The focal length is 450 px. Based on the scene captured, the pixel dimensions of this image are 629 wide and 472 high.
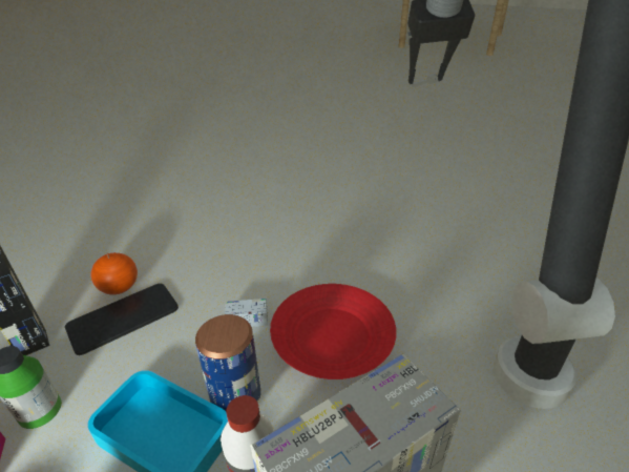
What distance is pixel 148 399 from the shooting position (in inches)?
22.78

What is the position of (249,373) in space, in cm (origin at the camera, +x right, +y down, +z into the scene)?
(-7.7, 16.2, 52.7)

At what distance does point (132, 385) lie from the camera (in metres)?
0.577

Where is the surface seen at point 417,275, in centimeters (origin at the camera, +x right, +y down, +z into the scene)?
(17.7, 6.9, 77.1)

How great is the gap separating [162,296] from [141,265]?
0.111 meters

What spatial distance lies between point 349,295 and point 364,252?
135mm

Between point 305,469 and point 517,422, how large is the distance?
1.168 ft

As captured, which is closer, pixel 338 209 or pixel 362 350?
pixel 362 350

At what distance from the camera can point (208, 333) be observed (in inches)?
20.18

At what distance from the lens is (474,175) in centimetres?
105.6

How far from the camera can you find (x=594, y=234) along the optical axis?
17.99 inches

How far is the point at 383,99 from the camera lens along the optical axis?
147.9cm

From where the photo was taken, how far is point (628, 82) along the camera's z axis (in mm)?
398

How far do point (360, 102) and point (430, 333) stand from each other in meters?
0.982

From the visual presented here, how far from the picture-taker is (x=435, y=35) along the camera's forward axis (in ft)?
2.444

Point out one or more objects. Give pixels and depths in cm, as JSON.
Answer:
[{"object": "bottle", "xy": [242, 438], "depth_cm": 41.1}, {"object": "can", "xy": [228, 358], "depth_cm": 49.2}, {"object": "box", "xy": [2, 293], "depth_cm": 57.9}, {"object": "tray", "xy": [160, 430], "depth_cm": 54.5}]
